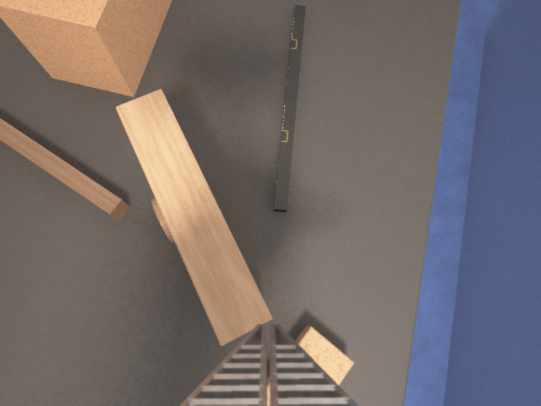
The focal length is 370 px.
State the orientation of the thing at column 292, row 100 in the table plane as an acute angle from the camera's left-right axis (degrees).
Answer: ~84°
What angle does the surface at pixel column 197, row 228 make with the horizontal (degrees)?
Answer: ~0°
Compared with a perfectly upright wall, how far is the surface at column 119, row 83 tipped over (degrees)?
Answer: ~0°
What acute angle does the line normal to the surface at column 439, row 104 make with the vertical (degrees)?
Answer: ~1°
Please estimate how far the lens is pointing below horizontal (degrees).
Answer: ~73°
